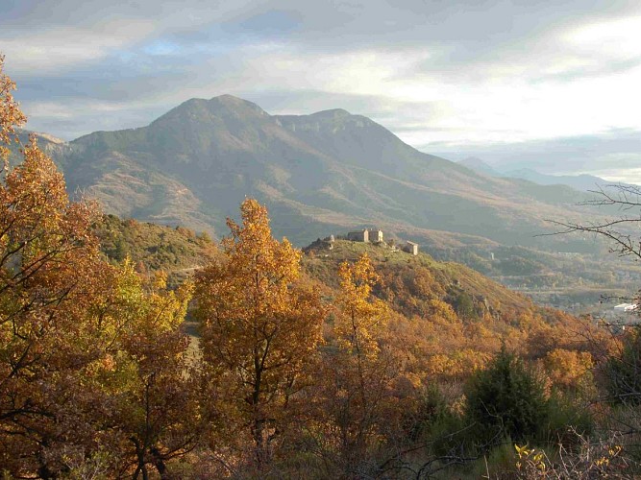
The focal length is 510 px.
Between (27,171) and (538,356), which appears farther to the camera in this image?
(538,356)

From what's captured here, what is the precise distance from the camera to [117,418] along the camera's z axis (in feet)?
38.6

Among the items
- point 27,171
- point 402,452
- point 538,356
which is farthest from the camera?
point 538,356

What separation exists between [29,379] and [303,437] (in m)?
6.09

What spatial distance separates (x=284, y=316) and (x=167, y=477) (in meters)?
5.01

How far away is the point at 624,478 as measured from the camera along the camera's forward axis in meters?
4.93

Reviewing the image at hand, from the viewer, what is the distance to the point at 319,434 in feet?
34.5

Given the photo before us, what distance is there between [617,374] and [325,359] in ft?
28.7

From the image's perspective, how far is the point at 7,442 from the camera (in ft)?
35.0

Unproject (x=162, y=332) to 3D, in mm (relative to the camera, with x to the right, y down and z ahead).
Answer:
(-4128, 2433, 13324)

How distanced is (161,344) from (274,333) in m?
3.62

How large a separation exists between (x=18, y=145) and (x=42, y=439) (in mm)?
6514

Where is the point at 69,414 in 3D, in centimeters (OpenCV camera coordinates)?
(-481, 335, 978)

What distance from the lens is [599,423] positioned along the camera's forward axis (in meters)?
8.83

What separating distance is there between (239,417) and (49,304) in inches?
201

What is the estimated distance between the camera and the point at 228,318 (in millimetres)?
14757

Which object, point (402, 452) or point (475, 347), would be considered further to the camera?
point (475, 347)

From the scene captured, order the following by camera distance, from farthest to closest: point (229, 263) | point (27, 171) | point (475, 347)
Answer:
point (475, 347) > point (229, 263) > point (27, 171)

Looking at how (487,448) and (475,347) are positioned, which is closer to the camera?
(487,448)

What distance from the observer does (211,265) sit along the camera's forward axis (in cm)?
1652

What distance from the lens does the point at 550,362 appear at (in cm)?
3368

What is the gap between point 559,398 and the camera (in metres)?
13.0

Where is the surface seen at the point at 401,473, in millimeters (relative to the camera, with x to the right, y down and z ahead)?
(1412, 4090, 8802)
